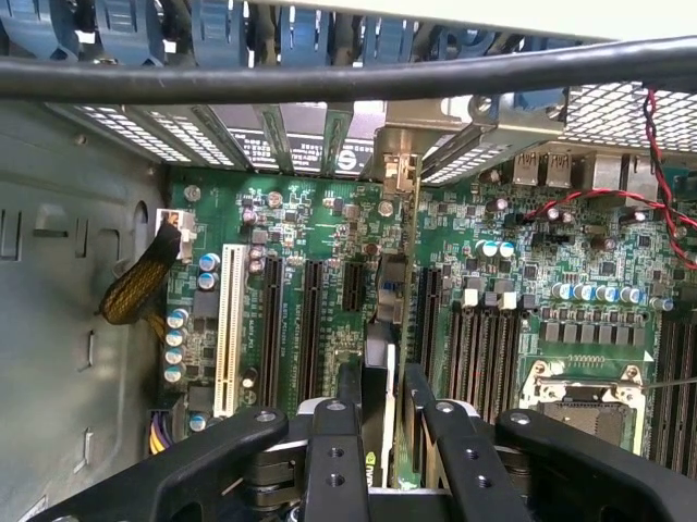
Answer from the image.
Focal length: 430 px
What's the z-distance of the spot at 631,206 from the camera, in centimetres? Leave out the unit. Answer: 21
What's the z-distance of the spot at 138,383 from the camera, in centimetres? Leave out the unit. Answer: 21
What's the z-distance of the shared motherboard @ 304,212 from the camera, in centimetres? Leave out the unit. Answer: 22
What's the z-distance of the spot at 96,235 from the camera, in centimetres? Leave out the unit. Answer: 16
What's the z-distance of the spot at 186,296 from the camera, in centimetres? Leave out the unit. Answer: 22
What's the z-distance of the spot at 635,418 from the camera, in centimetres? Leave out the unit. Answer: 24
